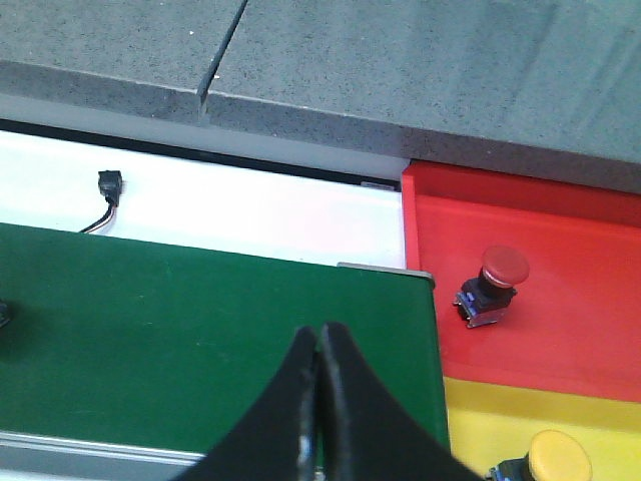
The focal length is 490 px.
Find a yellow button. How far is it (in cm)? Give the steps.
Position in the image: (557, 458)
Edges: (529, 455), (586, 455)
Apparent size = 586 − 529 = 57 px
True size ≈ 3.6 cm
Depth = focal length × true size ÷ apparent size = 490 × 3.6 ÷ 57 = 30.9 cm
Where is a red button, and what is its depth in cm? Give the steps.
Position in the image: (506, 268)
Edges: (483, 266), (529, 266)
Apparent size = 529 − 483 = 46 px
True size ≈ 3.6 cm
Depth = focal length × true size ÷ apparent size = 490 × 3.6 ÷ 46 = 38.3 cm
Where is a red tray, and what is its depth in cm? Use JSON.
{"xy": [566, 336], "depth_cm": 45.2}
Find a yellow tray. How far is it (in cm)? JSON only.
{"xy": [495, 420], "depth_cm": 39.0}
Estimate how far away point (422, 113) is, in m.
0.500
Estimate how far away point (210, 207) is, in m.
0.508
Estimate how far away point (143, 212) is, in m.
0.490
